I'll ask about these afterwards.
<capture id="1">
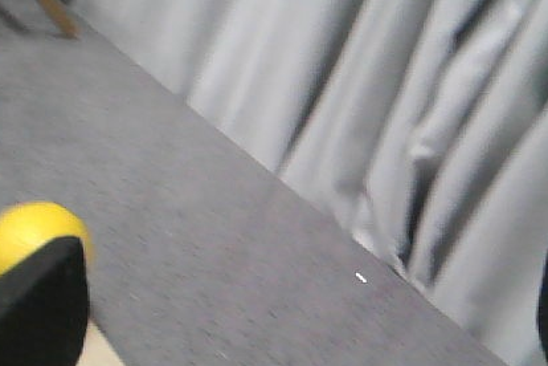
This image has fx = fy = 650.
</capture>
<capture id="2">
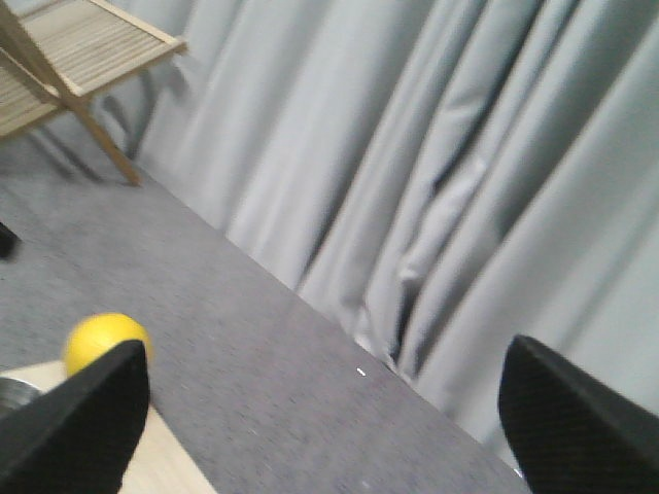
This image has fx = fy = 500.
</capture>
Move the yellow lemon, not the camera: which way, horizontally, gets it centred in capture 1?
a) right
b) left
a)
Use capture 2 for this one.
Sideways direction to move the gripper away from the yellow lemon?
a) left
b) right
b)
